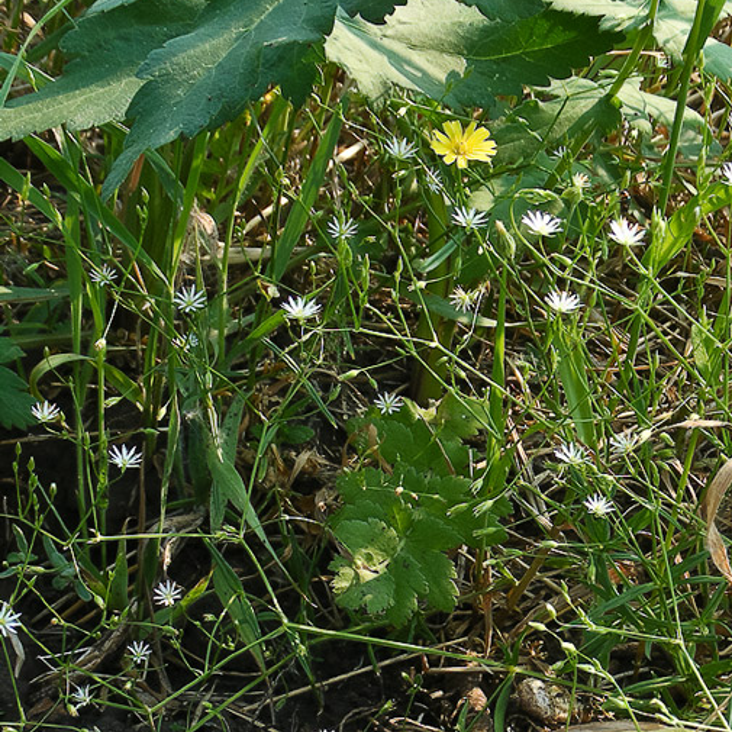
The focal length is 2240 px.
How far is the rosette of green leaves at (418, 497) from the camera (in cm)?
70.7
